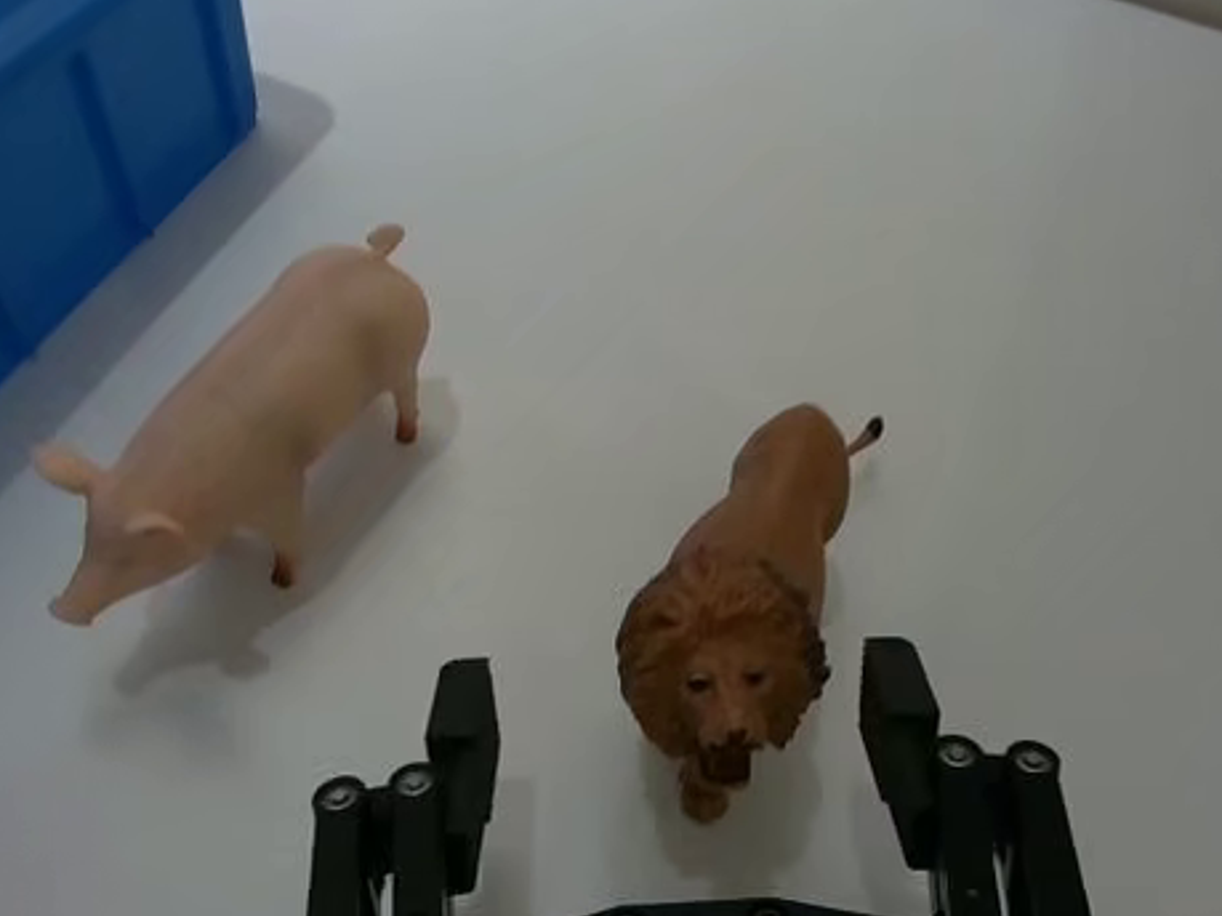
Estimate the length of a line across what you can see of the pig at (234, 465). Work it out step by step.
True span ≈ 8.6 cm
Edge pixels: (53, 598), (429, 323)
Span in pixels = √((429 - 53)² + (598 - 323)²) = 466 px
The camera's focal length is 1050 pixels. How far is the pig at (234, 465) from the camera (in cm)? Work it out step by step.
Depth = focal length · true span / span in pixels = 1050 · 8.6 / 466 = 19.4 cm
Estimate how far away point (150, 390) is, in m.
0.246
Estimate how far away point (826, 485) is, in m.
0.188
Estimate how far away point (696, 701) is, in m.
0.165
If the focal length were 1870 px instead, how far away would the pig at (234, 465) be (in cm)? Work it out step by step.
Depth = focal length · true span / span in pixels = 1870 · 8.6 / 466 = 34.5 cm
